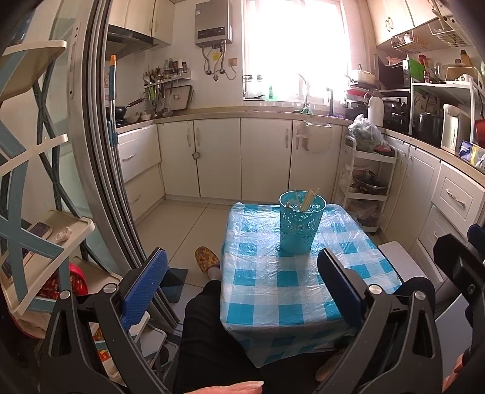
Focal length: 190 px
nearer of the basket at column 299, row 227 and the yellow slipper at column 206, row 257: the basket
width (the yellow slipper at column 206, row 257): 11.0 cm
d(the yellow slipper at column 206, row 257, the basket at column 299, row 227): 63.9 cm
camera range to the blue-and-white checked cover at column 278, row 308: 36.3 cm
